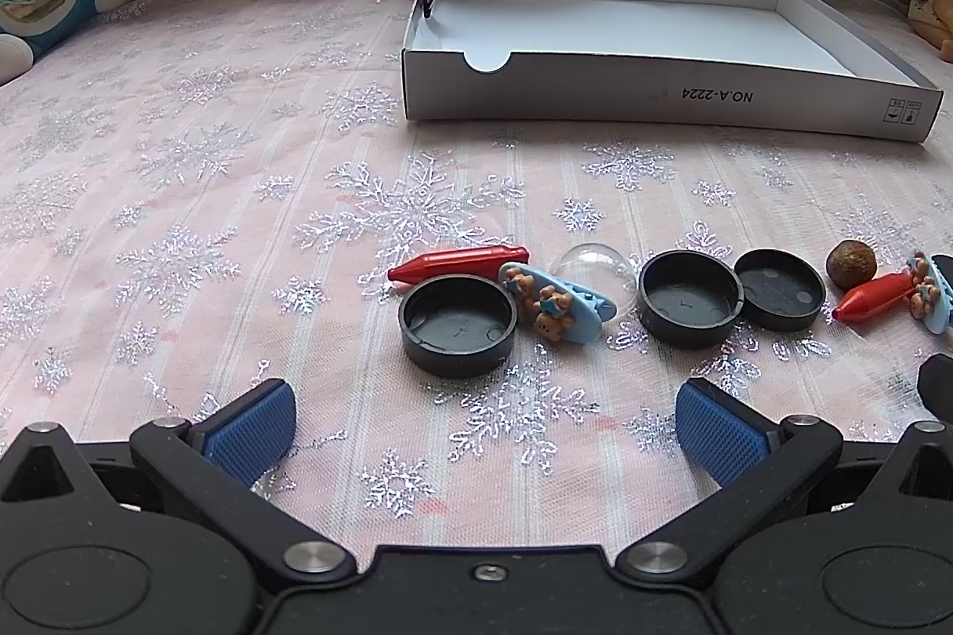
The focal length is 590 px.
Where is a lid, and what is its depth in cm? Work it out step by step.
Position in the image: (455, 320)
Edges: (400, 326), (514, 326)
Span in the image = 514 - 400 = 114 px
Physical span ≈ 3.4 cm
Distance from the camera = focal length × physical span / span in the image = 590 × 3.4 / 114 = 17.6 cm
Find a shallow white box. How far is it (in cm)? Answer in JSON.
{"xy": [586, 68], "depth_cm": 24.9}
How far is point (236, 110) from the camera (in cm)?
28.7
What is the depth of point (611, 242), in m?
0.206
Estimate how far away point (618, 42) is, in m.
0.356
